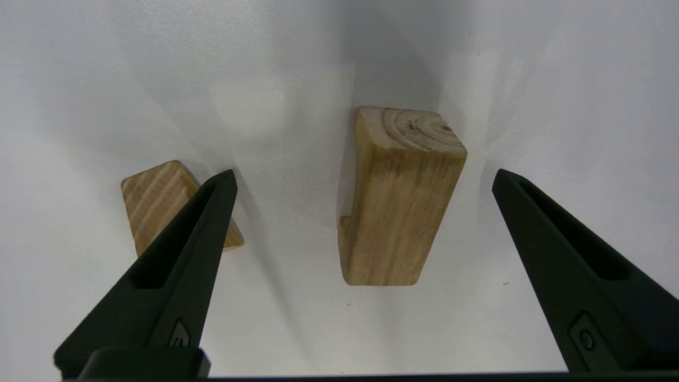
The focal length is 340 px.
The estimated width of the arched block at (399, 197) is 3.0 cm.
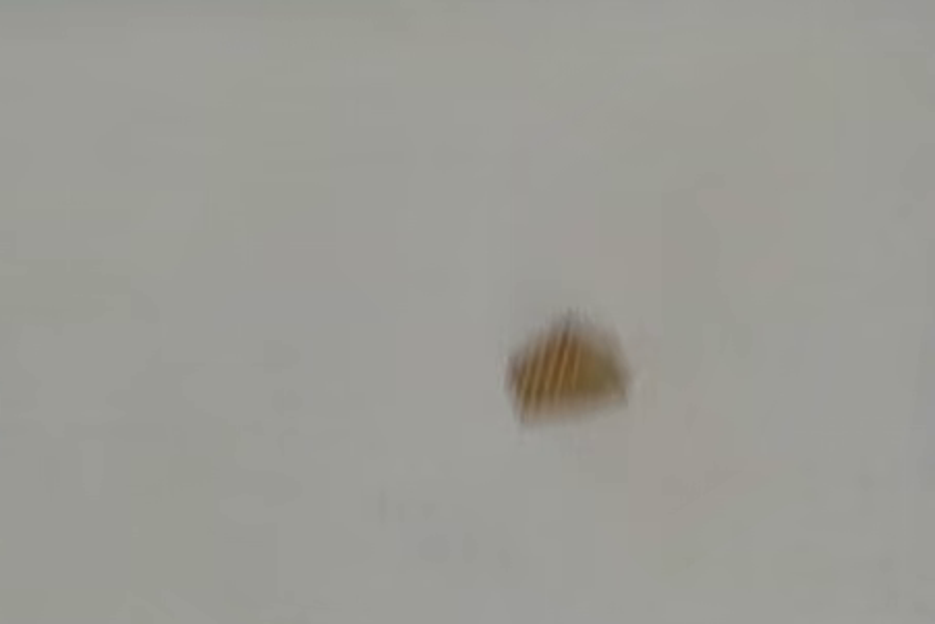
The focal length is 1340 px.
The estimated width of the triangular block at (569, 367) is 5.1 cm.
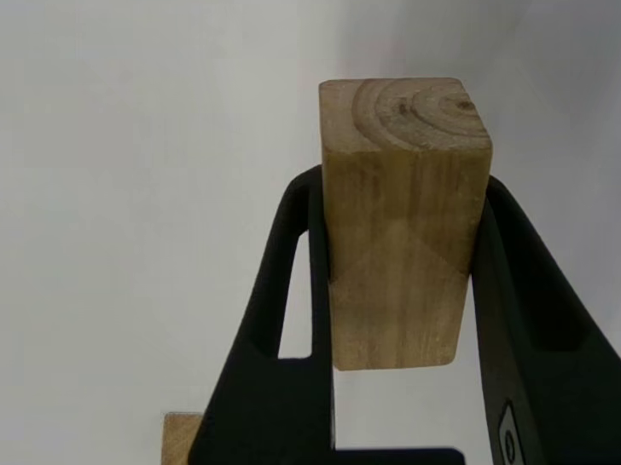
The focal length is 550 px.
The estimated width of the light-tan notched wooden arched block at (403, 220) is 2.9 cm.
